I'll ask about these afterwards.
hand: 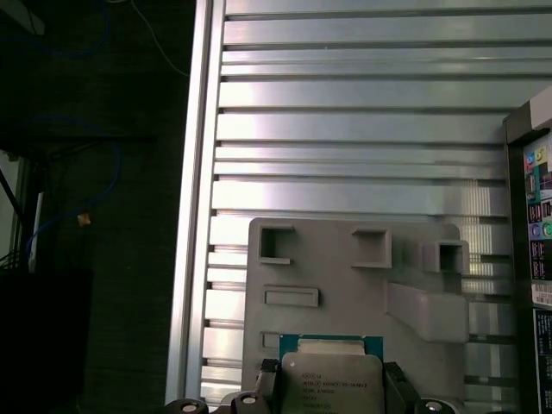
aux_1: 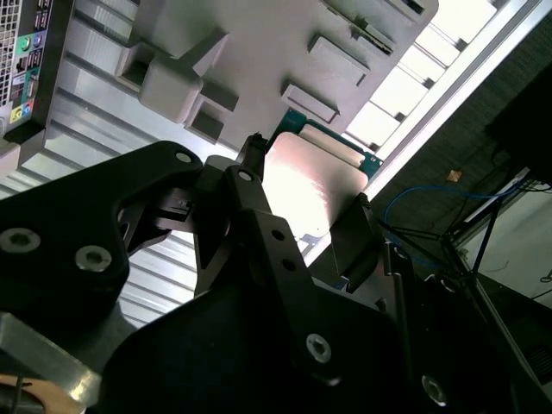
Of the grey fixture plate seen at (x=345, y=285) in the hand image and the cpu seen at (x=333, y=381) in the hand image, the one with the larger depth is the grey fixture plate.
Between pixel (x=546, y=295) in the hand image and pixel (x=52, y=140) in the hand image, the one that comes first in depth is pixel (x=546, y=295) in the hand image.
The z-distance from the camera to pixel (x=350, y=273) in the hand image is 35 cm.
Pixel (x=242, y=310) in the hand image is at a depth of 36 cm.
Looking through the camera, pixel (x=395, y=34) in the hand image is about 38 cm away.
